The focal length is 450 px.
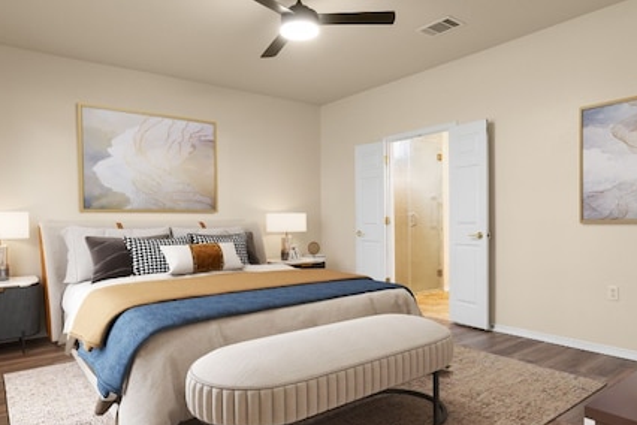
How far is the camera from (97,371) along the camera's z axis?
7.60ft

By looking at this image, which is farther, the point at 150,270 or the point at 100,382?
the point at 150,270

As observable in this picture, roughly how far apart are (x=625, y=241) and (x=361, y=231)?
2858mm

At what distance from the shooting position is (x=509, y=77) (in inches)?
163

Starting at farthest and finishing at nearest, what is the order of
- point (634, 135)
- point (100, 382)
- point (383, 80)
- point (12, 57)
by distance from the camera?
point (383, 80) → point (12, 57) → point (634, 135) → point (100, 382)

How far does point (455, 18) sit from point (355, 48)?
3.11ft

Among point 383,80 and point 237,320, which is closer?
point 237,320

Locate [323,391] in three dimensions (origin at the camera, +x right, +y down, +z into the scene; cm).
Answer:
(2, 71, 179)

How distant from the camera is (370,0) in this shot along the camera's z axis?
337 centimetres

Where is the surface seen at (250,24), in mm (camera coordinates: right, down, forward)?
(-543, -1496, 3670)

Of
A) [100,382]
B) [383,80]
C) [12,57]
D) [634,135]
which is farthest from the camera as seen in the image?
[383,80]

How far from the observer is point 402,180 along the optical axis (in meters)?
6.27

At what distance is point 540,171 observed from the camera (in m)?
3.96

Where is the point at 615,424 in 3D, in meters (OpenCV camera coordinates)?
(0.57, 0.40, 0.86)

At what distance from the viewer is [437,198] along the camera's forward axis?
6771mm

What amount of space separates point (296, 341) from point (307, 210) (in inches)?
163

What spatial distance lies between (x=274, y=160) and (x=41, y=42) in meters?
2.69

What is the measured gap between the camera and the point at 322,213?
20.5ft

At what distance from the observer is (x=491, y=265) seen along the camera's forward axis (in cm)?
429

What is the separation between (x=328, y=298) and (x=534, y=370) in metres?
1.59

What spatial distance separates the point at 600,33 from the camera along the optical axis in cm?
356

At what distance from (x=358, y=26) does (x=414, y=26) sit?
0.47 metres

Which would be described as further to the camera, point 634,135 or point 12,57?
point 12,57
